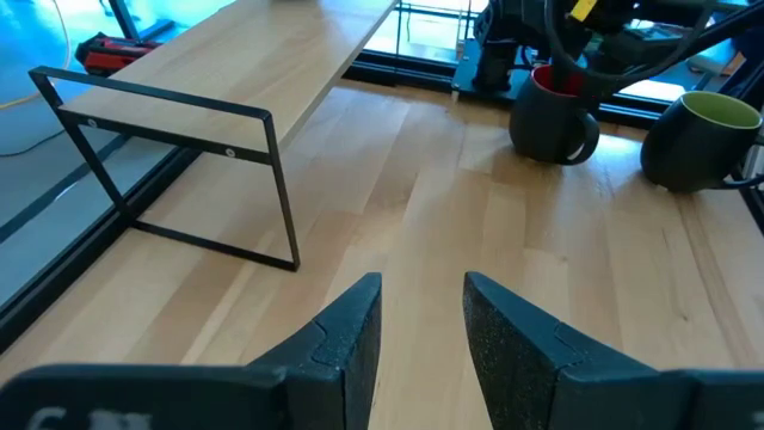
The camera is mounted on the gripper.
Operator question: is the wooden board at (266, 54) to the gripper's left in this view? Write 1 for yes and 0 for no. 1
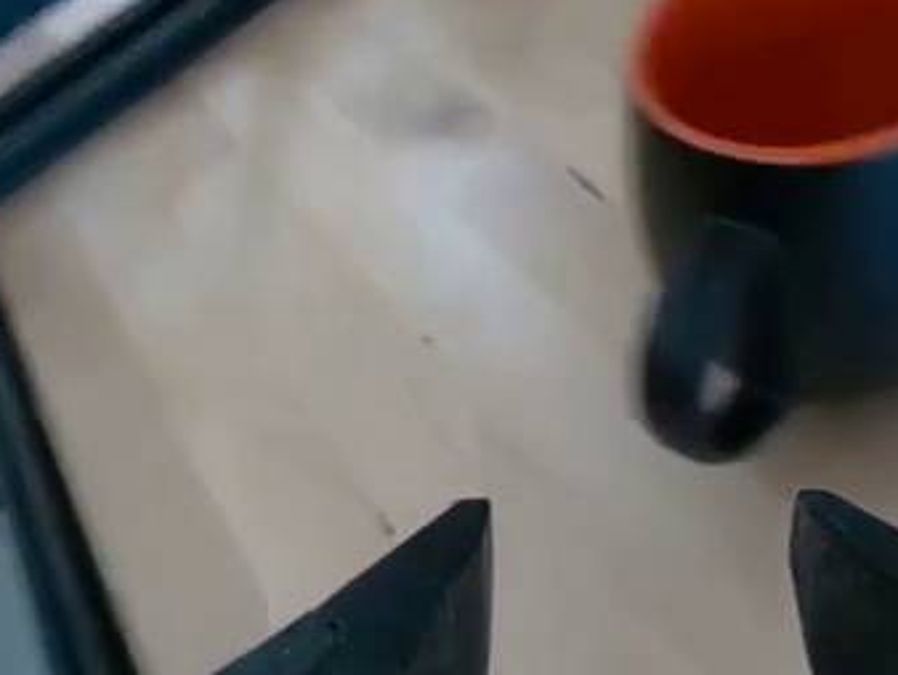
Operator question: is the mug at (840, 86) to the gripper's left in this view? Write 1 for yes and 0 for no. 0
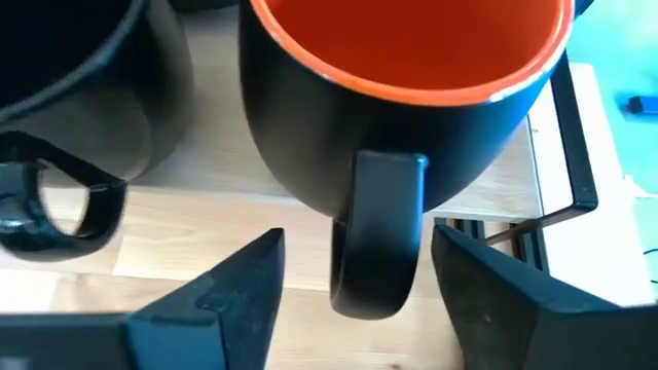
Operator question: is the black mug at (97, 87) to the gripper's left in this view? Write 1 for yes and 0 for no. 1
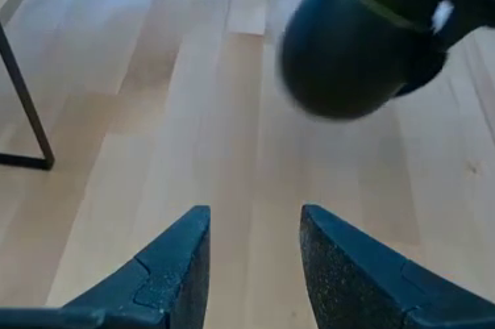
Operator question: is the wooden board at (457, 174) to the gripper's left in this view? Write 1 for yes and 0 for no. 0
